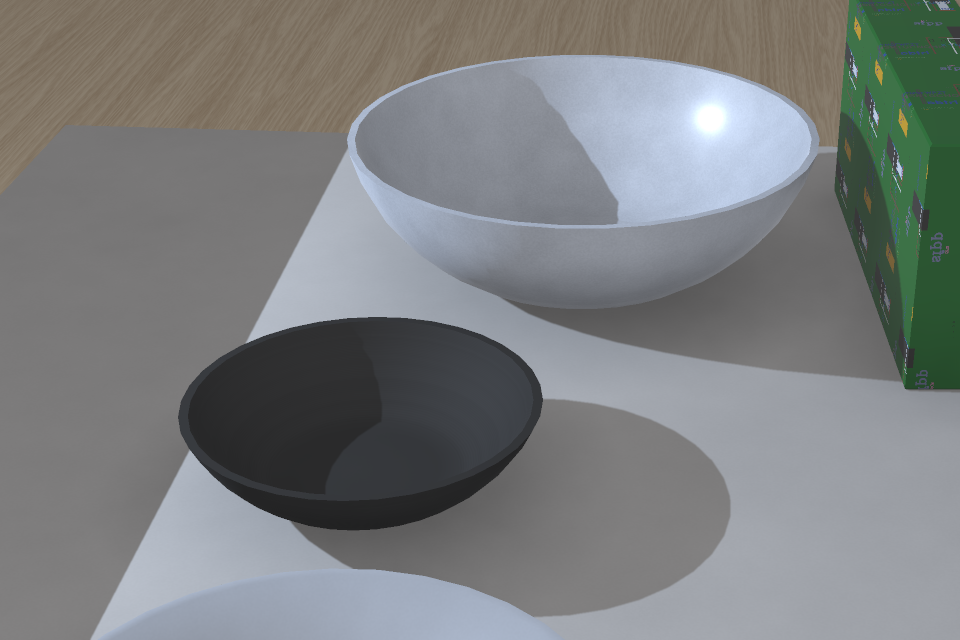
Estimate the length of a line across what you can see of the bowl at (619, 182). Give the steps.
Real size ≈ 16.1 cm
Edges: (361, 182), (804, 182)
Size in pixels = 804 − 361 = 443 px
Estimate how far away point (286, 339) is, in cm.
58.7
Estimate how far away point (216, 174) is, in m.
0.789
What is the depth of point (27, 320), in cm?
66.5
